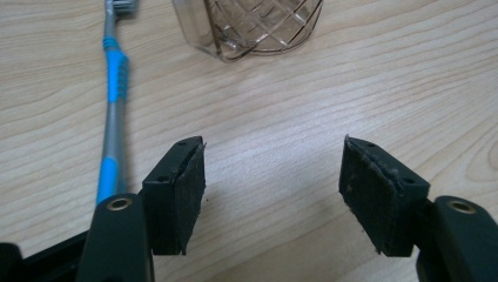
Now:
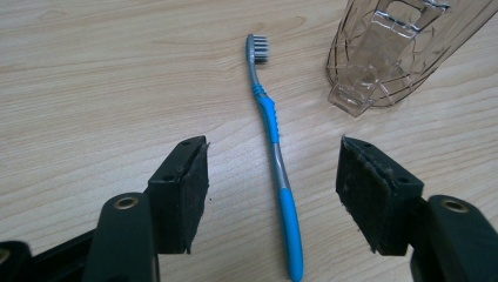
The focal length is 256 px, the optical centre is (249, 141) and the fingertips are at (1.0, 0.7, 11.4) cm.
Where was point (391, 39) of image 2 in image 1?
out of view
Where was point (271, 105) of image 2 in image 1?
[120, 59]
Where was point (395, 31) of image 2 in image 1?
out of view
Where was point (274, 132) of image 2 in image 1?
[113, 91]
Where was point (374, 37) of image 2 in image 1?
out of view
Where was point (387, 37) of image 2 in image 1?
out of view
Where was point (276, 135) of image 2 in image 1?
[116, 96]
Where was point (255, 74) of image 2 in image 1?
[113, 27]
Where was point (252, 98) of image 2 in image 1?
[105, 56]
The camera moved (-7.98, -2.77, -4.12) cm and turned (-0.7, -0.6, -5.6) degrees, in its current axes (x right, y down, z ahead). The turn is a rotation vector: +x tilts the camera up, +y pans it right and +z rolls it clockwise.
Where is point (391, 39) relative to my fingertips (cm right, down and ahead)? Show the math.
Same point in image 1: out of view, so can't triangulate
Estimated depth ~ 12.8 cm
Right of the camera = (x - centre x) * depth / focal length = (391 - 249) * 12.8 / 256 = 7.1 cm
Down from the camera = (y - centre y) * depth / focal length = (39 - 141) * 12.8 / 256 = -5.1 cm
From the fingertips = (right, down, depth) - fingertips = (7.1, -5.1, 12.8) - (1.0, 0.7, 11.4) = (6.1, -5.8, 1.4) cm
Would closing now pinch that exact spot? no
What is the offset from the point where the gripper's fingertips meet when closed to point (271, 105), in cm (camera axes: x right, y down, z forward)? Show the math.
Same point in image 1: (120, 59)
Lens distortion: small
Corrected for the turn = (120, 59) rotated by (0.7, 0.6, 5.6) degrees = (132, 44)
Disparity in x = 132 - 271 = -139 px
Pixels from centre = 132 - 249 = -117 px
Depth = (focal length * move right - pixels from centre * move ahead) / disparity = (256 * (-7.98) - (-117) * (-4.12)) / (-139) = (-2042.88 - 482.04) / (-139) = -2524.92 / (-139) = 18.2 cm
Right of the camera = (x - centre x) * depth / focal length = (271 - 249) * 18.2 / 256 = 1.6 cm
Down from the camera = (y - centre y) * depth / focal length = (105 - 141) * 18.2 / 256 = -2.6 cm
From the fingertips = (right, down, depth) - fingertips = (1.6, -2.6, 18.2) - (1.0, 0.7, 11.4) = (0.6, -3.3, 6.8) cm
Would closing now pinch that exact spot? no
